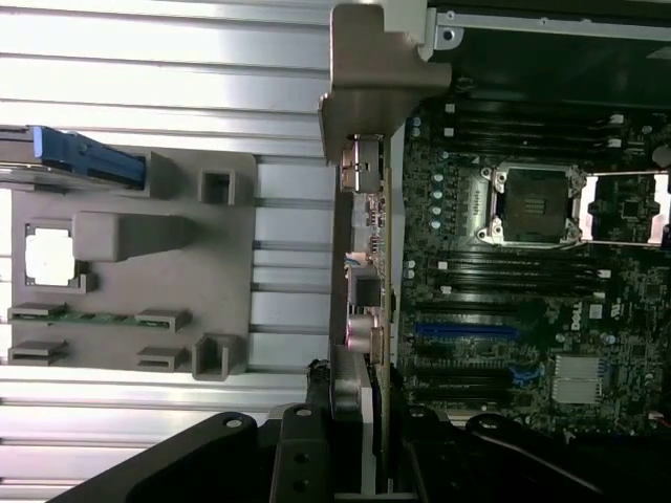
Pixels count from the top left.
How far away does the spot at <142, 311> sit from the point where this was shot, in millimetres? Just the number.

385

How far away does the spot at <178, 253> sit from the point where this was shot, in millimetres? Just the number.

383

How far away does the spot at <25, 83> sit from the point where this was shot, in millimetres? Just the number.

372

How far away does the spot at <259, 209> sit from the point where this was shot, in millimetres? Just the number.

387

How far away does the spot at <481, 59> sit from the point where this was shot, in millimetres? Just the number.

269

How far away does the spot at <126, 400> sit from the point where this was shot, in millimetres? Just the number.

397

